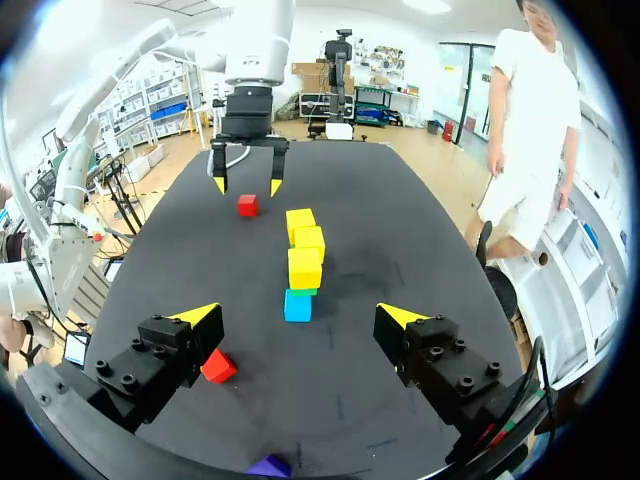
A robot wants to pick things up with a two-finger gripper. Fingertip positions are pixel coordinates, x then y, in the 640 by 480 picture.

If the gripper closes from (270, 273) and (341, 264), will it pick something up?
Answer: Yes

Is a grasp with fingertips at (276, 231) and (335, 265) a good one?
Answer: Yes

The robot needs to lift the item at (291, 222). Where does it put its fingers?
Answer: [[286, 256], [330, 253]]

